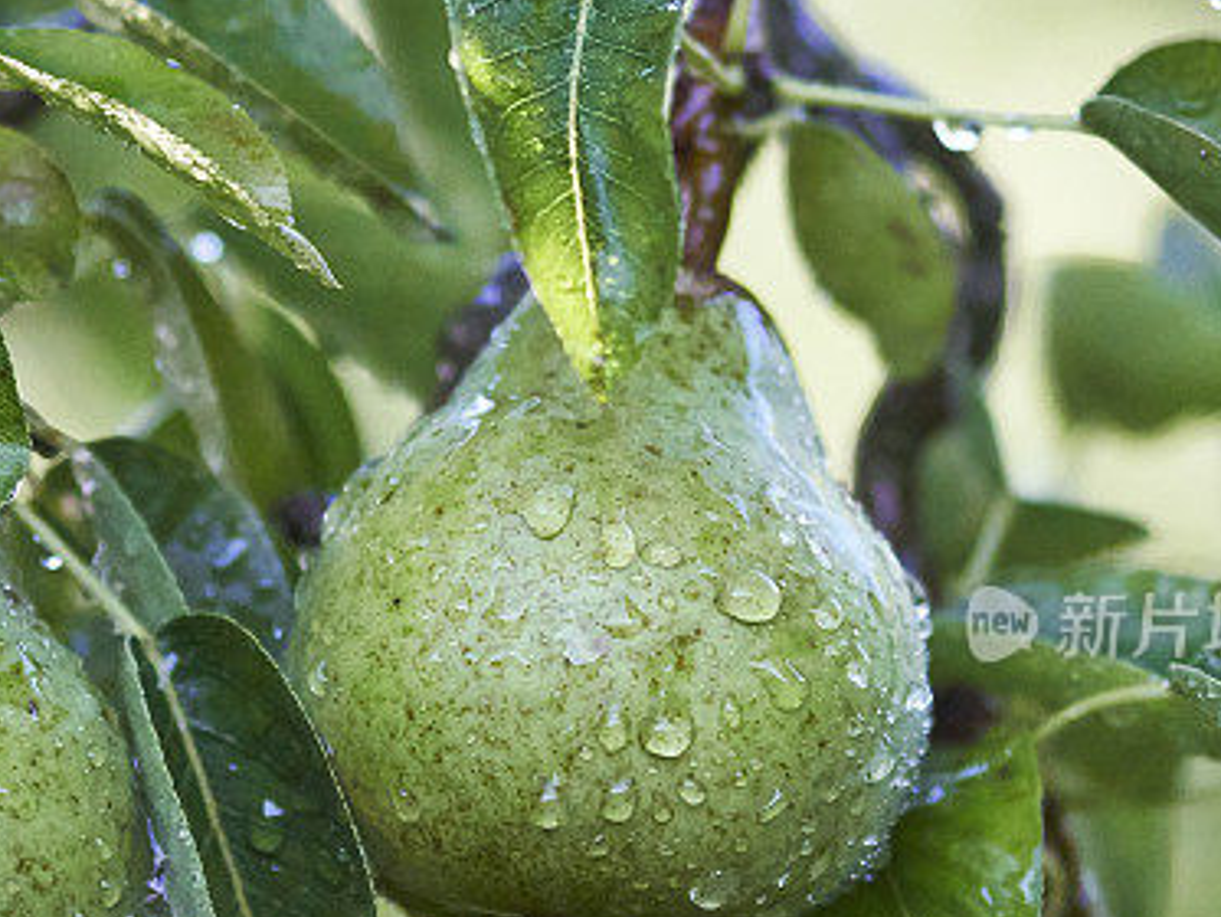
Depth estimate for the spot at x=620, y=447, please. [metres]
The spot at x=620, y=447 has a depth from the camera of 0.465 m.
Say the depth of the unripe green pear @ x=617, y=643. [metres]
The camera sees the unripe green pear @ x=617, y=643 at a depth of 0.450 m.
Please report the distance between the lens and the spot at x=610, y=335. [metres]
From the viewpoint of this photo, the spot at x=610, y=335 is 0.425 m away.
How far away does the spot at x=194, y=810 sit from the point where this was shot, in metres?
The camera is separated from the spot at x=194, y=810 by 0.463 m.
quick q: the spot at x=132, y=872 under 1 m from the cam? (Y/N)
Y
